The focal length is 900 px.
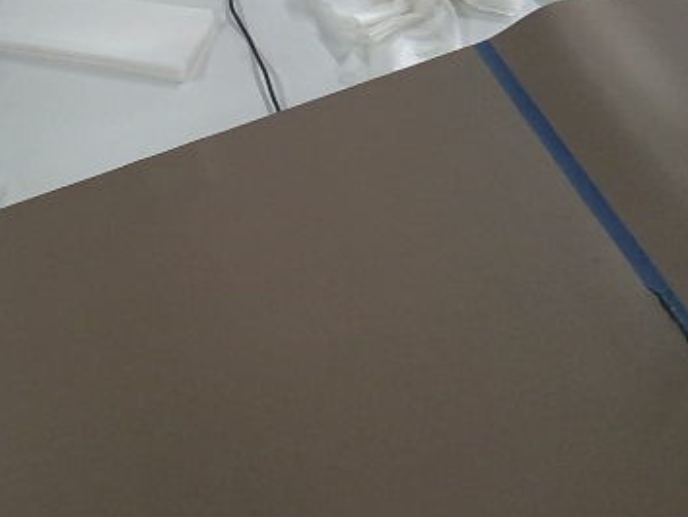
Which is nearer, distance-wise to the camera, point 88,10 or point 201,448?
point 201,448

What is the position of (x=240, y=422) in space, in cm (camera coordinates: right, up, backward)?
(-5.2, -8.2, -45.2)

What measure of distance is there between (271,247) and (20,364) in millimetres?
153

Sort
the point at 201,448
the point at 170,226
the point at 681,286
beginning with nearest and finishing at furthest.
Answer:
the point at 201,448 → the point at 681,286 → the point at 170,226

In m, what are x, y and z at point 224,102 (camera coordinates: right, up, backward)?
(-0.095, 0.125, -0.716)

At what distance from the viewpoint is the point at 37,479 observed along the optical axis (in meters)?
0.444

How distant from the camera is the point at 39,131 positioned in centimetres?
71.7

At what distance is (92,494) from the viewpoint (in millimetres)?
437

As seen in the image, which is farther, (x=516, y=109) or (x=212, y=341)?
(x=516, y=109)

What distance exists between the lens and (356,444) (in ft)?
1.451

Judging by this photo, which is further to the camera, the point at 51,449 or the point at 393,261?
the point at 393,261

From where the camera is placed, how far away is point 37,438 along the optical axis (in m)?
0.456

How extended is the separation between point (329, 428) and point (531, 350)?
0.353 ft

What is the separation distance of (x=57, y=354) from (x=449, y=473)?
21.7 centimetres

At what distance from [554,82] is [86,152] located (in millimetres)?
360

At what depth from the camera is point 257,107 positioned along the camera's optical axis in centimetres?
71.1

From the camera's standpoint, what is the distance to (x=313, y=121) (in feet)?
1.831

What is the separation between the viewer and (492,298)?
480 millimetres

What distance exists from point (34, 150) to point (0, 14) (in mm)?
171

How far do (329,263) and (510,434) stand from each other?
0.434ft

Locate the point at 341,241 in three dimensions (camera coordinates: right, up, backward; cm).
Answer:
(-0.2, 0.9, -50.8)

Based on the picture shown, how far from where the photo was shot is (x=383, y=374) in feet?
1.513

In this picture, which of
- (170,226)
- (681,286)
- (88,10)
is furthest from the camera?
(88,10)
